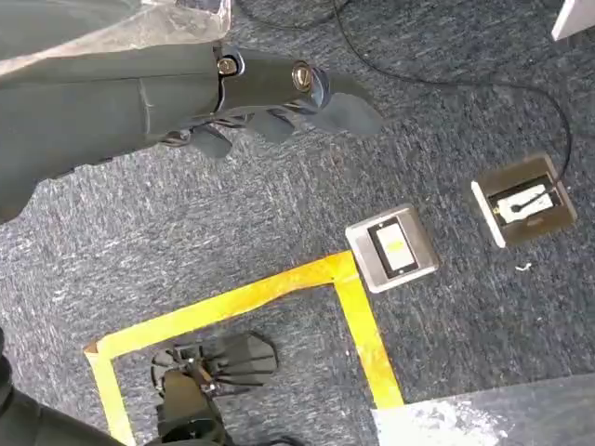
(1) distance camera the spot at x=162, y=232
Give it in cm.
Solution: Roughly 73.4cm.
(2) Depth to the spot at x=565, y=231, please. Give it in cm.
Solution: Roughly 64.3cm.
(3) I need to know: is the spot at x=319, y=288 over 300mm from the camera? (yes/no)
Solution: Yes.
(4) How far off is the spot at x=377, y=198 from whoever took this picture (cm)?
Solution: Roughly 68.0cm.
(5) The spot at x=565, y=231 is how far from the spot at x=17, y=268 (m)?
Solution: Roughly 0.993m.
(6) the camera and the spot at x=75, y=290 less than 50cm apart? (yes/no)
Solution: No.
